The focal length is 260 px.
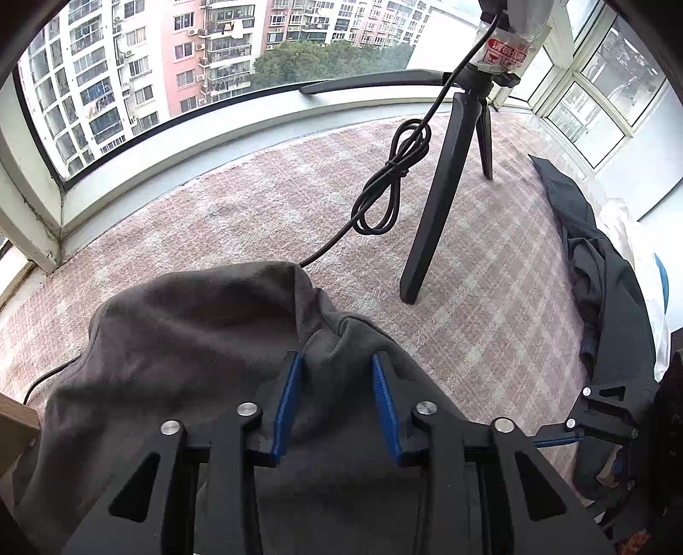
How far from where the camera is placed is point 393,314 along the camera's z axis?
165 millimetres

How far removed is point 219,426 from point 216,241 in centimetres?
12.9

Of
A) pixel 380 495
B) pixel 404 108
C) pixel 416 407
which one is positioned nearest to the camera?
pixel 416 407

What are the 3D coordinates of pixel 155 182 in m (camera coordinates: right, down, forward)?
(-0.150, -0.089, 0.167)

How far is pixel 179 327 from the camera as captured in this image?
118mm

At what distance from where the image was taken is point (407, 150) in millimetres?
148

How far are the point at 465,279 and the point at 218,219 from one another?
191mm

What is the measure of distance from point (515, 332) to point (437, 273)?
0.090 m

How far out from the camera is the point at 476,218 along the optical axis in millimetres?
226

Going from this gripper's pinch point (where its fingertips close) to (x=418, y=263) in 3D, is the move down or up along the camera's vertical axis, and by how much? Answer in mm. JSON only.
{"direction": "up", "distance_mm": 52}

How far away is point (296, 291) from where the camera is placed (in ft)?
0.456

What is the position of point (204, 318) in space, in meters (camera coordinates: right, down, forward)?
(-0.070, 0.015, 0.125)

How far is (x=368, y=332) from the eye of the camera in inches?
5.05

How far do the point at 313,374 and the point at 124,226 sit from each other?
17.8 centimetres

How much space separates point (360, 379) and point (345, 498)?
0.222ft

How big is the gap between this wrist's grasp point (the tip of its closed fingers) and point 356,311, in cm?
3.8

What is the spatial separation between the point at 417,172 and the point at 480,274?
0.116 metres

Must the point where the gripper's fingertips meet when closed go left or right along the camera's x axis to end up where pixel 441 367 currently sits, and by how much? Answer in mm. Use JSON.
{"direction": "right", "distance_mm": 69}

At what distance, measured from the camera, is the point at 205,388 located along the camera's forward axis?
0.116 meters

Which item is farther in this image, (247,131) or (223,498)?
(247,131)

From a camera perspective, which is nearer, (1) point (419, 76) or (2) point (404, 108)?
(1) point (419, 76)

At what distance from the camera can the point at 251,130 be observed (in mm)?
200

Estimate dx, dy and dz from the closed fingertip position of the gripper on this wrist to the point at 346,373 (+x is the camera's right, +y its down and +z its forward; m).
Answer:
(0.005, 0.005, -0.012)

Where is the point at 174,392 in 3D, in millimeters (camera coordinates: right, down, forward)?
(-83, 53, 109)

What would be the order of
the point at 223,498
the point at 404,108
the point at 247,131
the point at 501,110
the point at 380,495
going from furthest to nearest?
the point at 501,110 > the point at 404,108 > the point at 247,131 > the point at 380,495 > the point at 223,498

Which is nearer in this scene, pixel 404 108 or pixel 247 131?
pixel 247 131

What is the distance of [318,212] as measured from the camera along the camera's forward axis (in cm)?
18.5
